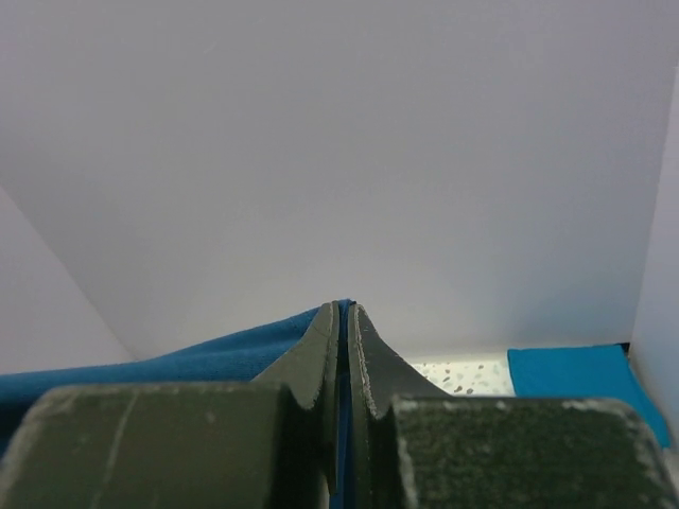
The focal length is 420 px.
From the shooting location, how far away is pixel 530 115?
59.7 cm

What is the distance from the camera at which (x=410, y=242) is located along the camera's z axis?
0.758 m

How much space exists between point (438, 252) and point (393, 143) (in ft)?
0.721

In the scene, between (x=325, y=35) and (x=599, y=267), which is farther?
(x=599, y=267)

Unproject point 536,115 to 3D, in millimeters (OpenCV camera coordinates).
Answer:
(271, -210, 596)

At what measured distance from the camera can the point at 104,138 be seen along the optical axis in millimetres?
748

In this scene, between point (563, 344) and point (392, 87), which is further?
point (563, 344)

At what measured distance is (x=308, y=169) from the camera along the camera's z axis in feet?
2.328

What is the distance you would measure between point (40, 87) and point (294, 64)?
46.2cm

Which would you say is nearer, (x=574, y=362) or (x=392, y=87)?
(x=392, y=87)

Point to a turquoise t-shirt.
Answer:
[578,387]

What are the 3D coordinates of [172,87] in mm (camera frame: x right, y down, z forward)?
(-284, -281, 668)

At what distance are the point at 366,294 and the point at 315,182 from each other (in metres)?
0.256

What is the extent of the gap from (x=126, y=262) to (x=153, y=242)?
10.8 centimetres

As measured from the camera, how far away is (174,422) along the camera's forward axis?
3.2 cm

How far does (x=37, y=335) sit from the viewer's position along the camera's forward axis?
2.949 ft

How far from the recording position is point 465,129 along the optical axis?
626 mm

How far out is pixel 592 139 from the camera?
601mm
